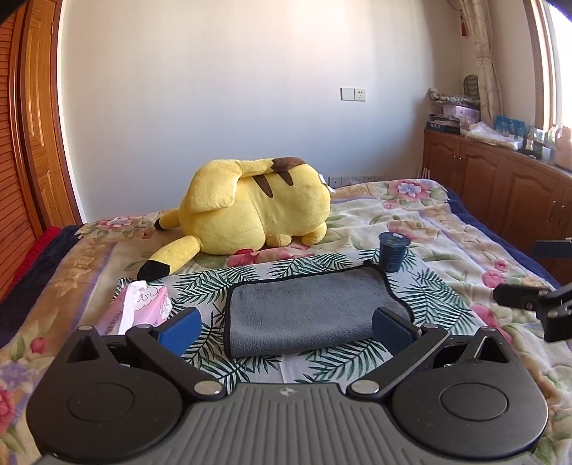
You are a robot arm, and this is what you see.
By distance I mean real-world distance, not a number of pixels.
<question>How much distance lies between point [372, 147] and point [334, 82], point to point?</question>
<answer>50 cm</answer>
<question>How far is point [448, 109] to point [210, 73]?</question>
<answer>151 cm</answer>
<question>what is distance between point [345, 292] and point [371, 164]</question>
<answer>144 cm</answer>
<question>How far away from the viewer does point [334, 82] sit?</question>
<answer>137 cm</answer>
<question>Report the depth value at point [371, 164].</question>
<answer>167 cm</answer>
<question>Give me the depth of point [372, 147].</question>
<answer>161 cm</answer>
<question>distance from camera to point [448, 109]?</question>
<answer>135 cm</answer>
